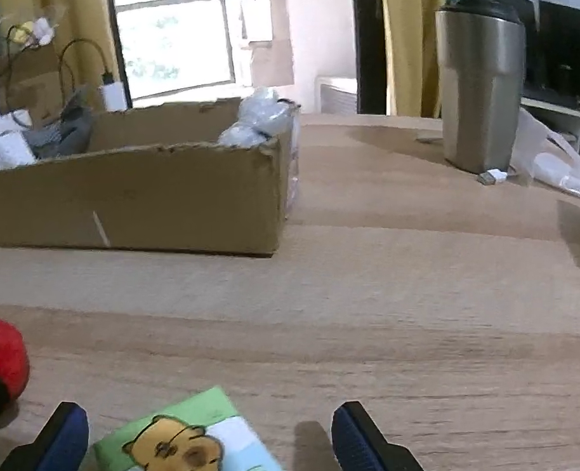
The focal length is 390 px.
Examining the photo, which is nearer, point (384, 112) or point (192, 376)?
point (192, 376)

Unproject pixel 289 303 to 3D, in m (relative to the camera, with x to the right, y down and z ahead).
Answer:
(0.000, 0.033, 0.191)

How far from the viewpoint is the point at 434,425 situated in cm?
12.8

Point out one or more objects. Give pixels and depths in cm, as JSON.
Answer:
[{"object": "cartoon bear", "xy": [175, 459], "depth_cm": 9.1}, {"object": "steel tumbler", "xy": [479, 89], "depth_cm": 30.9}]

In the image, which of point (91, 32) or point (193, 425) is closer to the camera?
point (193, 425)

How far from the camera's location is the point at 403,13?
0.865 m

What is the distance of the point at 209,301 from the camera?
0.630 ft

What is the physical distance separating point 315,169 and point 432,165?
118 mm

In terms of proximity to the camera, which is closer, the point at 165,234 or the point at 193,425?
the point at 193,425

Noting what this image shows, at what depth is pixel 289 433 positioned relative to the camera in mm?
127

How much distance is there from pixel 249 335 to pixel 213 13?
2.526m

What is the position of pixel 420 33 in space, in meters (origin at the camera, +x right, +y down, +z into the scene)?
(0.363, -0.533, 0.897)

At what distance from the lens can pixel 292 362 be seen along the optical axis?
0.157m

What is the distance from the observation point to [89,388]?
141 mm

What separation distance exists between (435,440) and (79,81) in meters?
0.707

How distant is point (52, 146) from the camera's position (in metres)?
0.288

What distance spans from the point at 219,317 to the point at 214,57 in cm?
249.0

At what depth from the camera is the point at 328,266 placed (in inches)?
8.58
